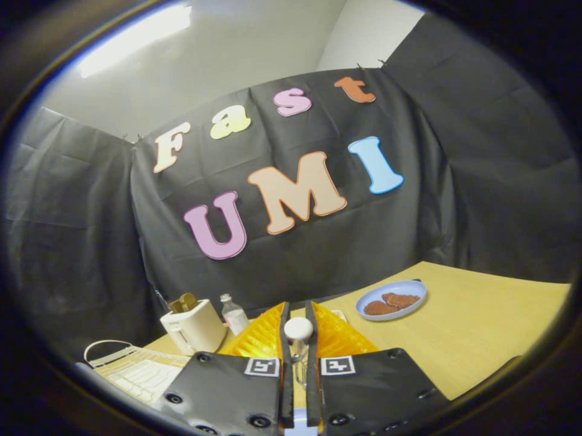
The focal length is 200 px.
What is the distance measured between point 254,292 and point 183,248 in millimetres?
426

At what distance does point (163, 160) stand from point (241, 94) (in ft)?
2.03

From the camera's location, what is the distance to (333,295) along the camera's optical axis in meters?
0.79

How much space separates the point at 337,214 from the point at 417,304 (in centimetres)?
53.7

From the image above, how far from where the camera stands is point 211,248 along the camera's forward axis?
2.827 ft

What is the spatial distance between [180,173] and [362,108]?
101.0cm

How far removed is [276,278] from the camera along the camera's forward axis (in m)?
0.83

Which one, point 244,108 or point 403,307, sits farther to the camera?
point 244,108

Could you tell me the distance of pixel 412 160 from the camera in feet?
2.37

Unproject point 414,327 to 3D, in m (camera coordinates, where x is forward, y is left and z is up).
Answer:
(0.291, -0.254, -0.261)

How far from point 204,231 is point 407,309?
860 mm

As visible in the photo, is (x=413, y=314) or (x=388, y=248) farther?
(x=388, y=248)

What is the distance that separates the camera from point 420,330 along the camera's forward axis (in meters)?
0.27

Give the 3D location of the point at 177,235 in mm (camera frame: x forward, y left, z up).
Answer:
(870, 566, -92)

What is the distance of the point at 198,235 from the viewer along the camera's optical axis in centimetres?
86.7

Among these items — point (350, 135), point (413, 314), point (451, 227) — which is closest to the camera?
point (413, 314)

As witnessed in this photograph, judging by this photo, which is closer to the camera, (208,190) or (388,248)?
(388,248)

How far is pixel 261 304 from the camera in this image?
0.83 meters

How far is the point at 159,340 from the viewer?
0.54 m

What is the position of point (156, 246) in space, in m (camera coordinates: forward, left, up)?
(0.844, 0.693, -0.156)

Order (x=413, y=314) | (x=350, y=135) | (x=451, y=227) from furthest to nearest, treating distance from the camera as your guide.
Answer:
(x=350, y=135), (x=451, y=227), (x=413, y=314)

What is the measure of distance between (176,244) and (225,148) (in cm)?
59.6

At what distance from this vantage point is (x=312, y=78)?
883 millimetres
